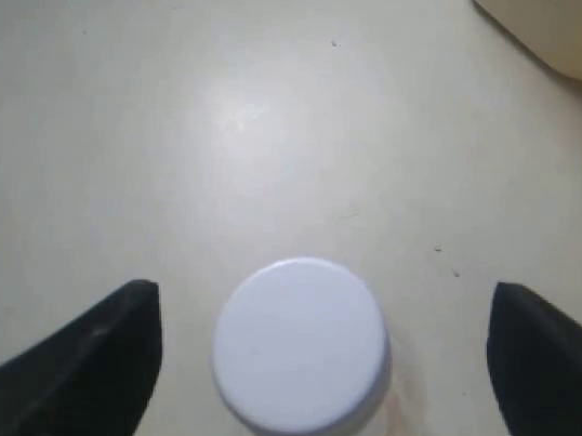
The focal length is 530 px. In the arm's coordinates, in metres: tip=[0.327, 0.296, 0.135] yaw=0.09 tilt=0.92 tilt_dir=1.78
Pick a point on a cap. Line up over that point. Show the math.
Cap: at (316, 396)
Where the gripper would land: (328, 317)
Error right in the picture: about -0.002 m
Error up in the picture: about -0.017 m
Picture right, in the arm's axes = (cos(yaw), sin(yaw)) = (cos(0.09), sin(0.09)) = (0.996, 0.090)
Picture up, in the arm's axes = (-sin(yaw), cos(yaw)) = (-0.090, 0.996)
Move = error right * picture right + error up * picture up = -0.002 * (0.996, 0.090) + (-0.017) * (-0.090, 0.996) = (0.000, -0.017) m
Goal = tip + move = (0.327, 0.296) + (0.000, -0.017) = (0.327, 0.279) m
Distance to move = sqrt(0.000^2 + (-0.017)^2) = 0.017 m
Already lined up (within 0.02 m)? 0.017 < 0.02, so yes
